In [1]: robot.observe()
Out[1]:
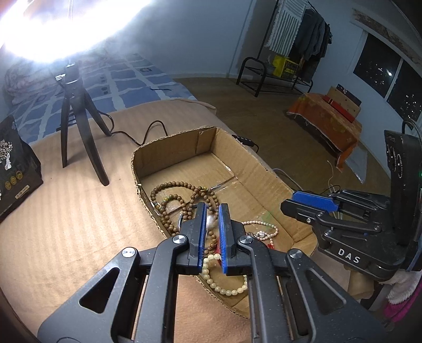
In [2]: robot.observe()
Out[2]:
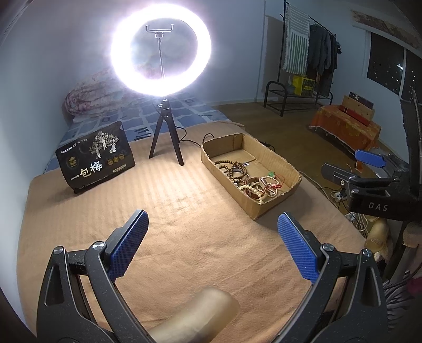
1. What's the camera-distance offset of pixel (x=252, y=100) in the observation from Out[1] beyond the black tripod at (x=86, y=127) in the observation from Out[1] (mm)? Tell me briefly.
It's 1309 mm farther away.
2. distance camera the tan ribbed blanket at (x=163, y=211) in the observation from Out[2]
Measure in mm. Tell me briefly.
Its depth is about 364 mm.
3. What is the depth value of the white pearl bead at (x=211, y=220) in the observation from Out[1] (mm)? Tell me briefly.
233 mm or so.
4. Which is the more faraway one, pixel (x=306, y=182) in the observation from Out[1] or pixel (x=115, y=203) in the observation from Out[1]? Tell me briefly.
Pixel (x=306, y=182) in the observation from Out[1] is deeper.
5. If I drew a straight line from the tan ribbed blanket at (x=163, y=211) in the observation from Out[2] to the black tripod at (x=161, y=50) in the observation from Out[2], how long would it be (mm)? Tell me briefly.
It comes to 408 mm.
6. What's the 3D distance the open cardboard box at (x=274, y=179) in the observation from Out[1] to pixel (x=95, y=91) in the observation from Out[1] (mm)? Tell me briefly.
~677 mm
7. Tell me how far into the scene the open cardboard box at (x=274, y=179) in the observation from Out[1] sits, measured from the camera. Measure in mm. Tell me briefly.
Close to 242 mm.
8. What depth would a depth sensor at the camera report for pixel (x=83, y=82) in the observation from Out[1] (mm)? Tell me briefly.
511 mm from the camera.
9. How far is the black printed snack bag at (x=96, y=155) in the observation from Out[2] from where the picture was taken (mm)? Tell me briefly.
393 mm.
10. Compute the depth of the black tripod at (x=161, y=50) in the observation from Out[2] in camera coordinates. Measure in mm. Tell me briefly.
It's 329 mm away.
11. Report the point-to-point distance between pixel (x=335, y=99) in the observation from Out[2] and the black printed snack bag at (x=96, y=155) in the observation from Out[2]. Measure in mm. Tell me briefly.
Straight line: 3407 mm.
